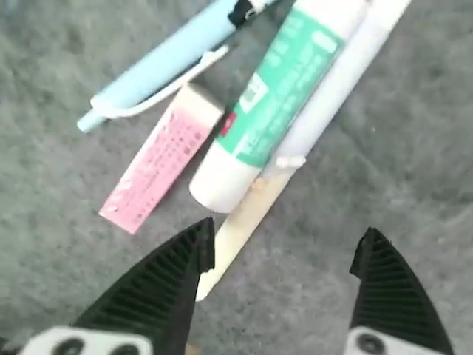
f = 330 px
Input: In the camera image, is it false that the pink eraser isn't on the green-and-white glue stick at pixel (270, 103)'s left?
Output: Yes.
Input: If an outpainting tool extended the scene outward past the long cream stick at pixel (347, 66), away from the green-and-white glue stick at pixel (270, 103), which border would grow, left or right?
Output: Right.
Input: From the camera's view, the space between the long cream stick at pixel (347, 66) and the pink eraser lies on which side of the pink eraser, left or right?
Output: Right.
